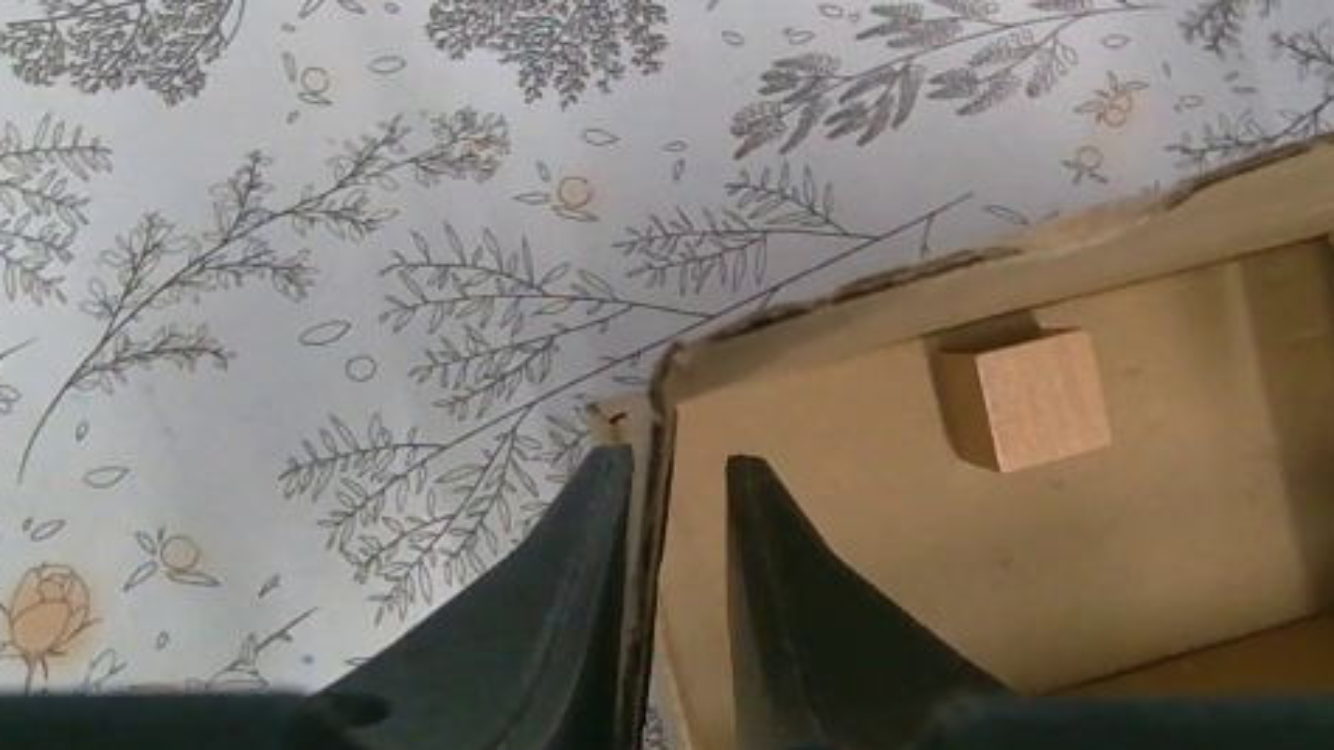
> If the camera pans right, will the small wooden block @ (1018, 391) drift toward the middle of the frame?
yes
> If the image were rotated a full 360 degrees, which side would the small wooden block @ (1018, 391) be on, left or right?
right
